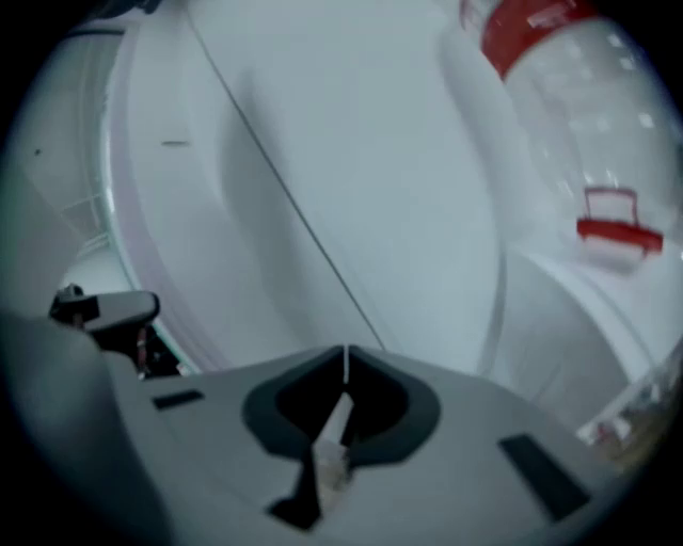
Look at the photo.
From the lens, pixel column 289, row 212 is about 0.33 m away.
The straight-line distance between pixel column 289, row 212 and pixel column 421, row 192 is 0.27 m.
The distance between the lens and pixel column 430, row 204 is 0.25 m.
